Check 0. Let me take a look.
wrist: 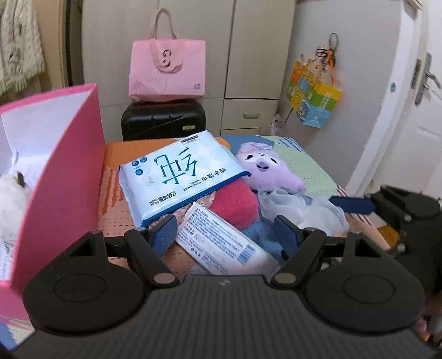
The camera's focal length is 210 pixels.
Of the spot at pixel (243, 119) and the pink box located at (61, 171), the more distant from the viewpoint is the spot at pixel (243, 119).
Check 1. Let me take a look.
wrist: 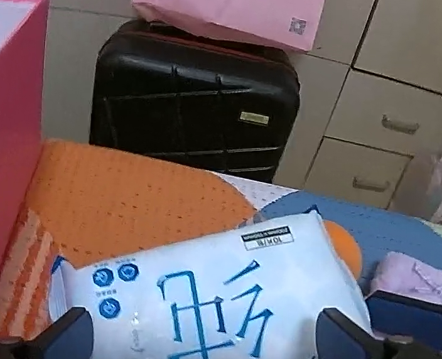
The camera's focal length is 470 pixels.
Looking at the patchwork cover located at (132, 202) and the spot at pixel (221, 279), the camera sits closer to the spot at pixel (221, 279).
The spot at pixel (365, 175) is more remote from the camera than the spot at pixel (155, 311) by 100.2 cm.
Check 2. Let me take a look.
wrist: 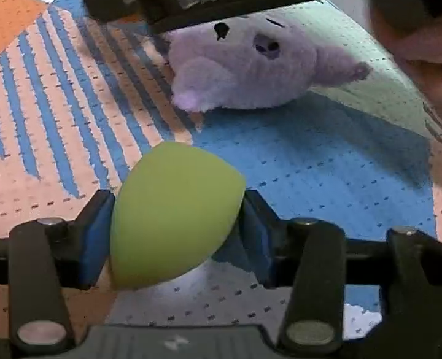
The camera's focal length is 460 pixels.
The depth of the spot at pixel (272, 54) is 20.9 cm.
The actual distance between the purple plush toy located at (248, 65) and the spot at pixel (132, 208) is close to 9.3 cm.
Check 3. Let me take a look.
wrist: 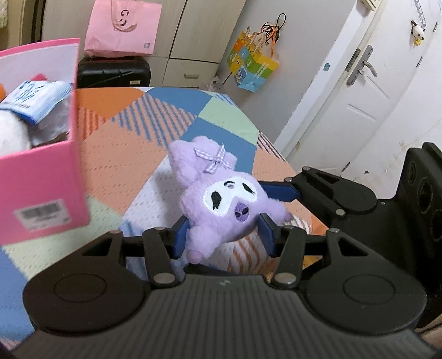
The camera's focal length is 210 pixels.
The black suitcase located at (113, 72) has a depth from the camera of 68.5 cm.
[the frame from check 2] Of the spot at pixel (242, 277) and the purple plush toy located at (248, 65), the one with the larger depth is the purple plush toy located at (248, 65).
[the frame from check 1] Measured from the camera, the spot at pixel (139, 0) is 72.6 cm away.
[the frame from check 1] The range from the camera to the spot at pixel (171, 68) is 74.1 cm.
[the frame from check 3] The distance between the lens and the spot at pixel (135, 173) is 23.8 cm.
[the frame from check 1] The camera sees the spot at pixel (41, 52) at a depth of 23.0 cm.
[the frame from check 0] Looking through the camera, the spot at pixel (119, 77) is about 78.0 cm away.
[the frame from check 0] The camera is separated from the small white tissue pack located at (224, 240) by 15.9 cm.
